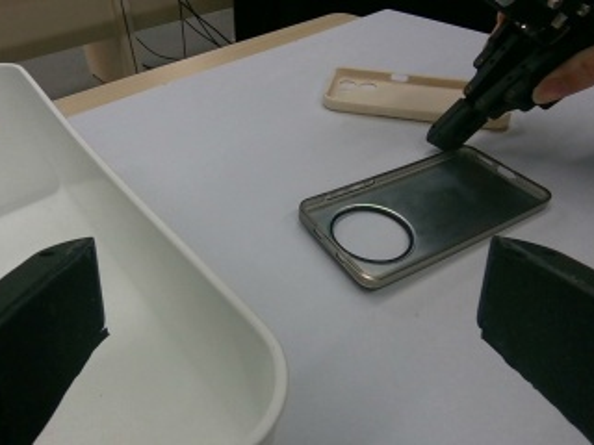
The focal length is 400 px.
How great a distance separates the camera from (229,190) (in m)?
0.307

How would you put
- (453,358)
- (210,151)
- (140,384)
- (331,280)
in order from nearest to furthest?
1. (140,384)
2. (453,358)
3. (331,280)
4. (210,151)

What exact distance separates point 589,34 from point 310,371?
0.266 metres

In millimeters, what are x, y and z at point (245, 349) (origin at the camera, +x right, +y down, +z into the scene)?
(-16, 40, 125)

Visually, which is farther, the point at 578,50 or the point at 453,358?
the point at 578,50

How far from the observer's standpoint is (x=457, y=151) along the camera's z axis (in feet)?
1.152

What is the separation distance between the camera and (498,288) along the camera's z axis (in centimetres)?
9.1

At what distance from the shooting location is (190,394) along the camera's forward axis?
0.189 metres

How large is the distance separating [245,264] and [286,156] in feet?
0.408

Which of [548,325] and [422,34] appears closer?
[548,325]

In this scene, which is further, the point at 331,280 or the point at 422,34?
the point at 422,34

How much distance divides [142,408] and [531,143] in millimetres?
369

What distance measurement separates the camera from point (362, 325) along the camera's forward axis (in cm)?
22.5

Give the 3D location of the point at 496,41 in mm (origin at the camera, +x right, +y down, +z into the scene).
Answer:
(147, -134, 313)

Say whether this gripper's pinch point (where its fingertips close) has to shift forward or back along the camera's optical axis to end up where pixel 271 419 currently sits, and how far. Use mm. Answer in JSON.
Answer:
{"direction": "back", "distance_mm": 21}

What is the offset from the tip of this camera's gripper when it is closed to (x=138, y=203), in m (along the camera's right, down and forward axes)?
(-0.056, -0.015, 0.028)

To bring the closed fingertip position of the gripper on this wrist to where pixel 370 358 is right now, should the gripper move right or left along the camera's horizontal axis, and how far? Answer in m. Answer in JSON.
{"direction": "right", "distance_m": 0.039}

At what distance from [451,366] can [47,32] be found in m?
1.667

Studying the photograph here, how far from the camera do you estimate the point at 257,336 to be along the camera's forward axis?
0.365 ft

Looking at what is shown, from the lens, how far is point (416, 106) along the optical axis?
0.406 m

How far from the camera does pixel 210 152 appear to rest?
34.3 cm

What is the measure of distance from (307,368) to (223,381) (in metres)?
0.047

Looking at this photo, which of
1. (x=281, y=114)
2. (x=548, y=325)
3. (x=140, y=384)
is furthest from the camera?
(x=281, y=114)

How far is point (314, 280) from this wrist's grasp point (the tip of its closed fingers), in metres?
0.135

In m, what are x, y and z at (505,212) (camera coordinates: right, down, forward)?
(0.146, -0.007, 0.298)

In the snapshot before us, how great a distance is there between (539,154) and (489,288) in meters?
0.317

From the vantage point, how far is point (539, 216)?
30.1 centimetres
